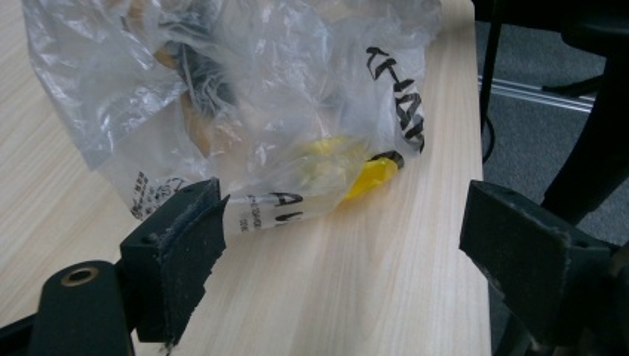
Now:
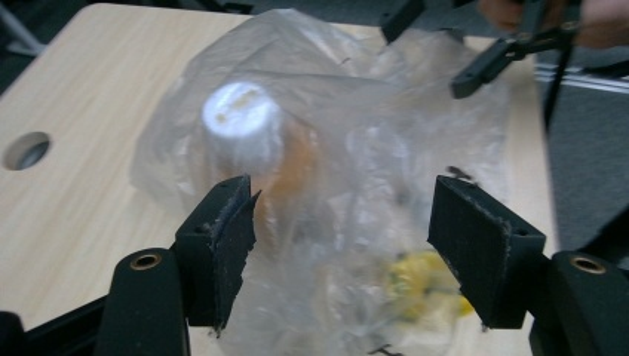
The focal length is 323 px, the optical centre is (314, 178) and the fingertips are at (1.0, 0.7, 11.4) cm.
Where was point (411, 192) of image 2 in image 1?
[340, 96]
